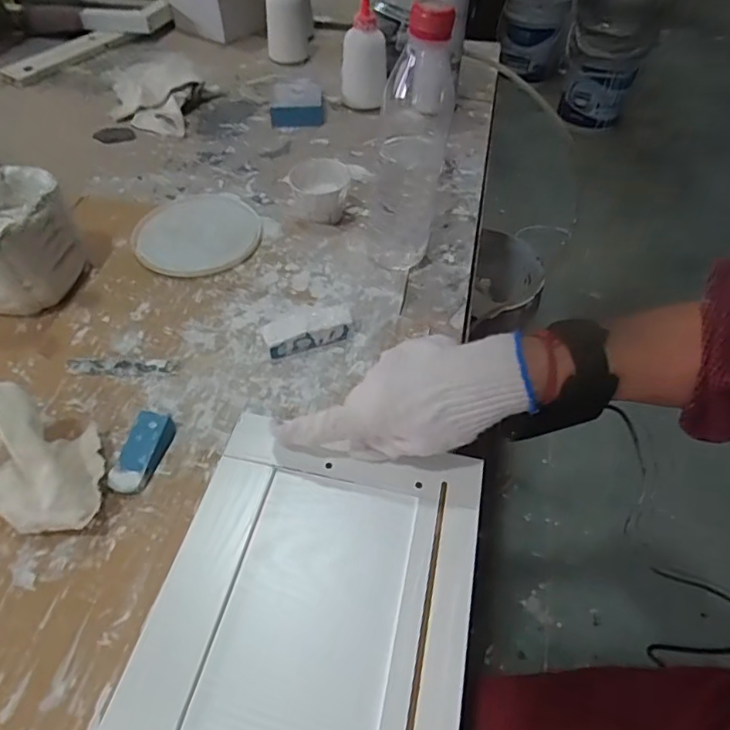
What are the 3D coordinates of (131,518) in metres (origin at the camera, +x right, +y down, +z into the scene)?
(-0.155, 0.102, 0.367)

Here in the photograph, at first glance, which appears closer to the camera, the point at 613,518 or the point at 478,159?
the point at 478,159

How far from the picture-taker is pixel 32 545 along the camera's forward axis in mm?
353

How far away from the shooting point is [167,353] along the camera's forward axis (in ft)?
1.51

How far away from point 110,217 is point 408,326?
347 mm

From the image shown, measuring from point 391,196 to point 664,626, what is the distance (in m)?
0.99

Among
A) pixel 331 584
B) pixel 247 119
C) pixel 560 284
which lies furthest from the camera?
pixel 560 284

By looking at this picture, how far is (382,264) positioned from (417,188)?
154mm

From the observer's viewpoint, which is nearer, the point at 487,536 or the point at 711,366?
the point at 711,366

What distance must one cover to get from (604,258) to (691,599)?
103.1cm

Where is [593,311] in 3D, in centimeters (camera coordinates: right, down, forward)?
(71.1, -16.7, 171.9)

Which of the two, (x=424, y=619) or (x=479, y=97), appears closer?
(x=424, y=619)

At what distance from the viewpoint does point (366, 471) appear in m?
0.38

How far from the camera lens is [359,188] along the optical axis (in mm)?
643

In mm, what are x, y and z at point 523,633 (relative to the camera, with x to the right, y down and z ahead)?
(304, 515, 1059)

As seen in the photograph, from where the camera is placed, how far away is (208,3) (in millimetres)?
887

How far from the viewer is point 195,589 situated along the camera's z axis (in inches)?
13.52

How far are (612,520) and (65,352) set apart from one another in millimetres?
1142

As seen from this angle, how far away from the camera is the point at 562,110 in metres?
2.26

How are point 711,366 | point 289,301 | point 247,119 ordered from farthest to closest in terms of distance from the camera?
point 247,119, point 289,301, point 711,366

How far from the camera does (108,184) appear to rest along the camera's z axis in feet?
2.12

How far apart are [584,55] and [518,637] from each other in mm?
2115

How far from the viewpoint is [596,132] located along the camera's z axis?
7.698ft
